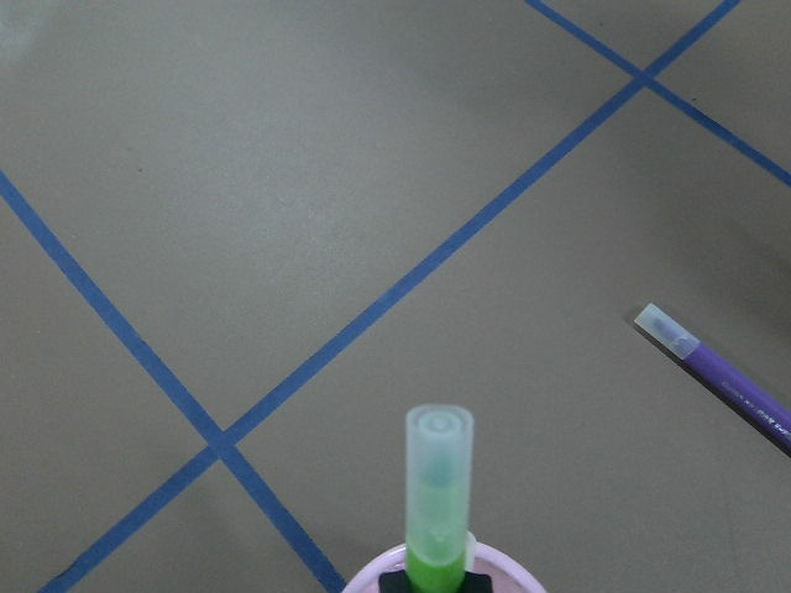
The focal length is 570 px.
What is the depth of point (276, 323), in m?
0.35
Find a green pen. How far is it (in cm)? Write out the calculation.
Pixel: (438, 429)
Edges: (407, 498), (469, 499)
Size in pixels = √((469 - 407)² + (499 - 498)²) = 62 px
Physical size ≈ 1.6 cm
Distance from the camera = focal length × physical size / size in pixels = 570 × 1.6 / 62 = 14.7 cm
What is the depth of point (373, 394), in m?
0.33
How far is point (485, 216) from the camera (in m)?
0.38
